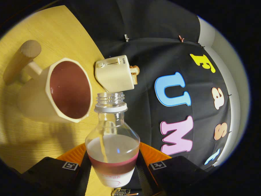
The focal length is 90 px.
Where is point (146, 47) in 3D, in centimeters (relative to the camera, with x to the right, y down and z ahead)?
(20.4, -63.7, 89.6)

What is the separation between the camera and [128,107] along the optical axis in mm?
712

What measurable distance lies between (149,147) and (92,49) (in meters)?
0.576

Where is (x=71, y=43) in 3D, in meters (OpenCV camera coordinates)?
(-0.213, -0.251, 0.250)

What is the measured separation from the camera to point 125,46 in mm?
930

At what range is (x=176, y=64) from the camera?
2.618 feet

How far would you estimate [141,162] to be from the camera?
8.0 centimetres

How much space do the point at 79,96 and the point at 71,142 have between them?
0.499 ft

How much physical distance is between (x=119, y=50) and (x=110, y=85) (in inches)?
28.26

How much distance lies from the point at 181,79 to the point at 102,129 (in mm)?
851

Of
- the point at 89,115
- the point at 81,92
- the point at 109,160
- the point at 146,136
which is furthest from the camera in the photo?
the point at 146,136

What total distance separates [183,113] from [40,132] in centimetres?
81.0

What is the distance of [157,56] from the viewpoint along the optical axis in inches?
33.42

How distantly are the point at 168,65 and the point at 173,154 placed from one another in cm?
88.0

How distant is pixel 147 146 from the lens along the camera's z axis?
0.112m

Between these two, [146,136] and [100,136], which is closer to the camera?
[100,136]

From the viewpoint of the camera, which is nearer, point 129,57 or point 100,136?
point 100,136

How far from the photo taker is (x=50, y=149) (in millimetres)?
103

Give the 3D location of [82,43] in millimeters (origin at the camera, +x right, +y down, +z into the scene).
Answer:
(-214, -307, 335)

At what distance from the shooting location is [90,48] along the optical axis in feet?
1.370

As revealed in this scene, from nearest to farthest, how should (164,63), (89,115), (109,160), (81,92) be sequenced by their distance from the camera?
(109,160), (81,92), (89,115), (164,63)

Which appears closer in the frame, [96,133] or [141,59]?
[96,133]

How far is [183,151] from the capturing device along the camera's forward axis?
0.553m
